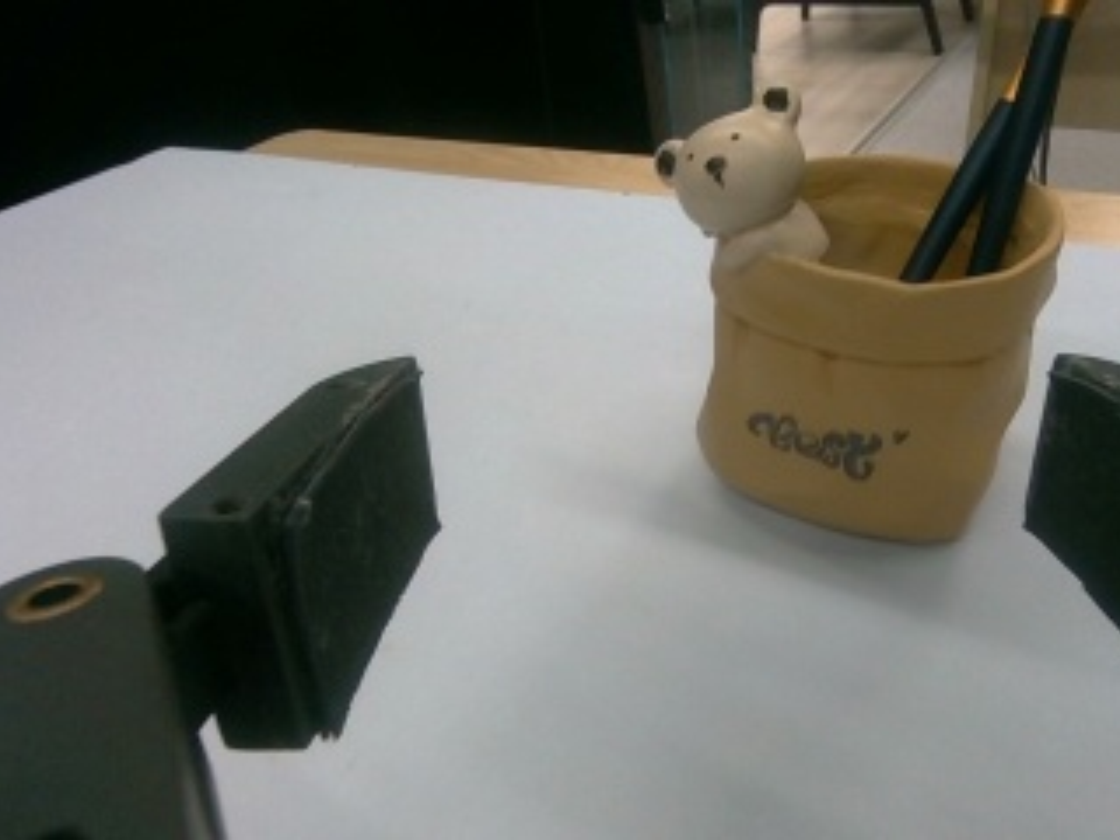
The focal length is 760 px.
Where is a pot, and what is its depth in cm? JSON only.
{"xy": [873, 376], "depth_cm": 16.2}
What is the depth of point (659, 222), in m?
0.365
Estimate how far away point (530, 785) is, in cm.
15.6
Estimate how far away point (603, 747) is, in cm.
16.0
